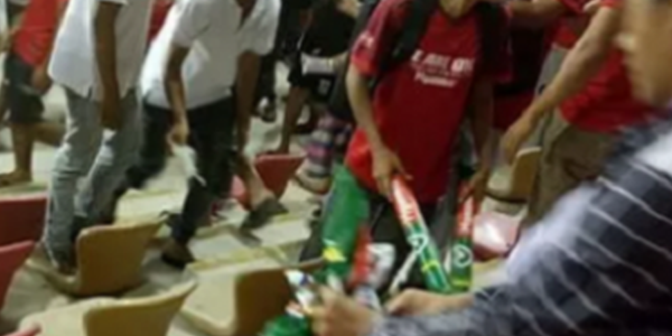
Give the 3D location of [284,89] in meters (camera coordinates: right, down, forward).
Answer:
(-0.28, -0.42, 7.09)

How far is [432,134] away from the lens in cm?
340

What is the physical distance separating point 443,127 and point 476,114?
0.14 metres

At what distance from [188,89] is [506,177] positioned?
5.87ft

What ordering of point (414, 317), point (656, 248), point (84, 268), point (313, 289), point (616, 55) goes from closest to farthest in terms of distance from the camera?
point (656, 248) → point (414, 317) → point (313, 289) → point (616, 55) → point (84, 268)

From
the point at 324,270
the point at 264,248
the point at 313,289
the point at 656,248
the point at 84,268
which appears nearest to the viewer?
the point at 656,248

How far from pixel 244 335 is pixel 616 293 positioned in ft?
8.48

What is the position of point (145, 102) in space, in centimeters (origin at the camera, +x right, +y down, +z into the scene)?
(-64, -22, 437)

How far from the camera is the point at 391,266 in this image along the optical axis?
2689 mm

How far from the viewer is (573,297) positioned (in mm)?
1402

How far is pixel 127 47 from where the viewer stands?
4072 millimetres

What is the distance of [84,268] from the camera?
410 centimetres

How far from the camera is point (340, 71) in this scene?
16.5 ft

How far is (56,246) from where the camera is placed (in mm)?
4281

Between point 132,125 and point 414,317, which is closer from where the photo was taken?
point 414,317

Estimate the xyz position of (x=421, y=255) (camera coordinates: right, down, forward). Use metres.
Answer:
(0.18, 0.19, 2.79)

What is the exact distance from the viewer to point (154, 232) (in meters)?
4.23

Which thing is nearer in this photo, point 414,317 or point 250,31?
point 414,317

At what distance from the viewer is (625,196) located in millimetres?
1373

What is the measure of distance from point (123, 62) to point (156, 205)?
1.33 meters

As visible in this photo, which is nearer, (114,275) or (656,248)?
(656,248)

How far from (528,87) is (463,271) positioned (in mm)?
1429

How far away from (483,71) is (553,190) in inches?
17.4
